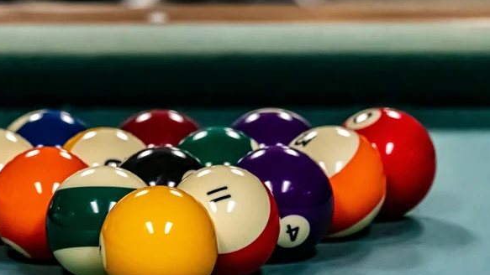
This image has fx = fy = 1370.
The yellow solid ball located at 159,245 or point 423,44: which one is nearer the camera?
The yellow solid ball located at 159,245.
How far into the scene is the purple solid ball located at 294,196, counting from the camera? Spell it out.
Sixty-nine centimetres.
Estimate the real-world distance between the orange solid ball located at 29,198 and the purple solid ball located at 294,196. Spell it out.
Thirteen centimetres.
Is the orange solid ball located at 29,198 less than 160 centimetres away from where the picture was taken?
Yes.
What's the depth of point 159,89 in this frame? Spell it out.
One hundred two centimetres.
